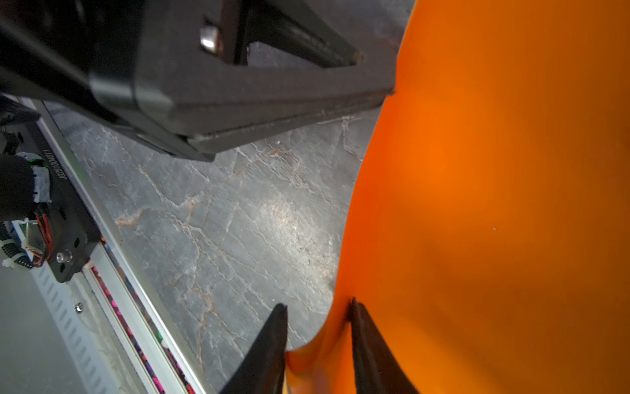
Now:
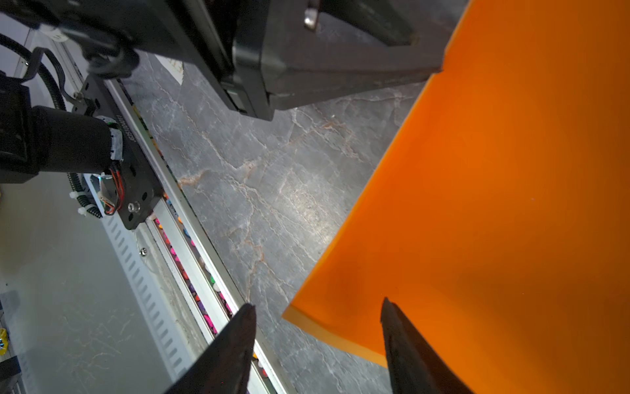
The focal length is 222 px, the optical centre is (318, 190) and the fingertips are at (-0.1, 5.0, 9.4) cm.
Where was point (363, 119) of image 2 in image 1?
[311, 145]
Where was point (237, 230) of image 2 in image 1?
[183, 276]
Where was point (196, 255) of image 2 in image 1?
[140, 307]
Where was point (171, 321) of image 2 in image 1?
[114, 388]
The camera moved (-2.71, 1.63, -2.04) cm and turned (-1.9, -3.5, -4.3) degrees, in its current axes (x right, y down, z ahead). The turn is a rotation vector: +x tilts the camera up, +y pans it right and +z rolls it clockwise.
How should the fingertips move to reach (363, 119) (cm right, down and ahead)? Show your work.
In image 1: (311, 145)
Lens distortion: small
With the camera's turn undone = (311, 145) rotated by (1.9, 3.5, 4.3) degrees = (328, 137)
Shift in x = 328 - 363 = -35 px
Pixels from centre = 328 - 318 = 10 px
Depth = (focal length · move right - pixels from centre · move ahead) / shift = (222 · (-2.71) - 10 · (-2.04)) / (-35) = (-601.62 - (-20.4)) / (-35) = -581.22 / (-35) = 16.6 cm
Right of the camera ≈ 3.4 cm
Down from the camera ≈ -4.9 cm
From the fingertips = (right, down, depth) - fingertips = (3.4, -4.9, 16.6) - (-0.1, 5.0, 9.4) = (3.5, -9.9, 7.2) cm
Would the fingertips close on that exact spot? no
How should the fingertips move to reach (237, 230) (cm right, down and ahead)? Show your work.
In image 1: (183, 276)
Lens distortion: small
With the camera's turn undone = (183, 276) rotated by (1.9, 3.5, 4.3) degrees = (197, 256)
Shift in x = 197 - 237 = -40 px
Pixels from centre = 197 - 318 = -121 px
Depth = (focal length · move right - pixels from centre · move ahead) / shift = (222 · (-2.71) - (-121) · (-2.04)) / (-40) = (-601.62 - 246.84) / (-40) = -848.46 / (-40) = 21.2 cm
Right of the camera ≈ -7.7 cm
Down from the camera ≈ 3.6 cm
From the fingertips = (right, down, depth) - fingertips = (-7.7, 3.6, 21.2) - (-0.1, 5.0, 9.4) = (-7.6, -1.4, 11.8) cm
Would the fingertips close on that exact spot? no
